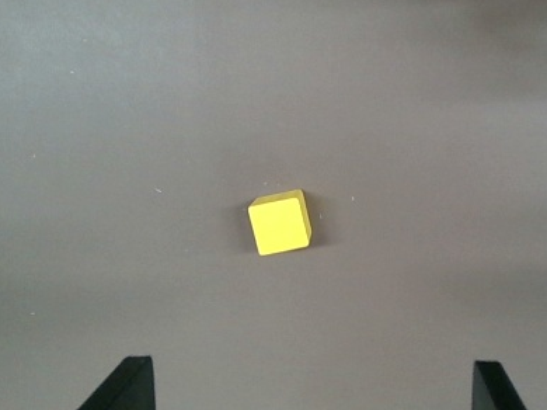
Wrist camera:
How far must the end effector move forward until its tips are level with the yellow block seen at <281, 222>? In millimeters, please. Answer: 351 mm
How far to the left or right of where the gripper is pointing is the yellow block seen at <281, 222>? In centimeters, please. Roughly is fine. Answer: left: 5 cm
